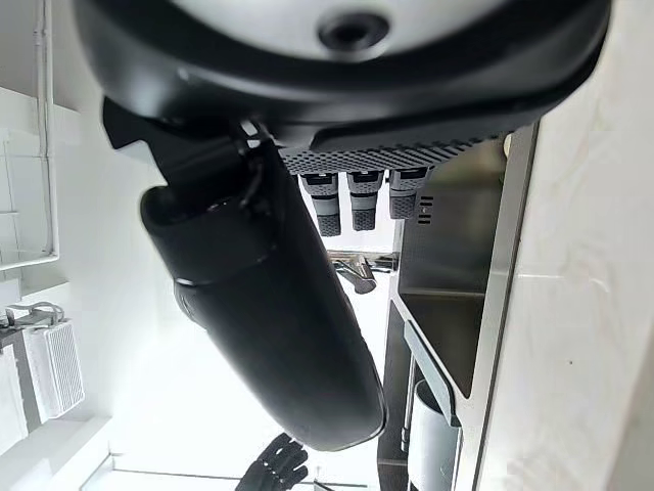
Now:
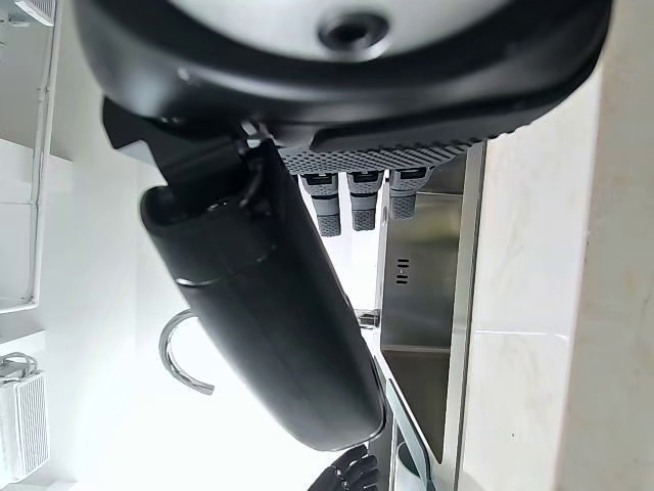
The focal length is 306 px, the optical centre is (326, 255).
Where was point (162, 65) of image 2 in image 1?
on the gripper
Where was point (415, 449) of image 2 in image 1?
[437, 385]
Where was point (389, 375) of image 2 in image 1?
[409, 317]
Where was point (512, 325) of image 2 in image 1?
[577, 241]
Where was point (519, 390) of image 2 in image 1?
[581, 314]
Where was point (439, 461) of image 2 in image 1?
[467, 396]
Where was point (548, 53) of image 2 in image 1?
on the gripper
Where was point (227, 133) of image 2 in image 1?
on the gripper
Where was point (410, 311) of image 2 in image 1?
[432, 253]
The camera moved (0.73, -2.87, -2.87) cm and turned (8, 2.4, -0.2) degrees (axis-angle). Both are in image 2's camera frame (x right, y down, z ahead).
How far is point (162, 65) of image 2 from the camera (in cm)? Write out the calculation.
Match in image 1: it moves with the camera, so can't triangulate
Depth by eye ≈ 4.3 cm
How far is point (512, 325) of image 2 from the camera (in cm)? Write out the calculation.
Match in image 1: (577, 241)
Lens distortion: small
Without the rotation = (577, 241) rotated by (-8, -2.4, 0.2) degrees = (557, 284)
Parallax in x = 557 - 512 = 45 px
Pixels from centre = 557 - 326 = 231 px
Depth = (focal length · move right - pixels from centre · move ahead) / parallax = (306 · 0.73 - 231 · (-2.87)) / 45 = (223.38 - (-662.97)) / 45 = 886.35 / 45 = 19.7 cm
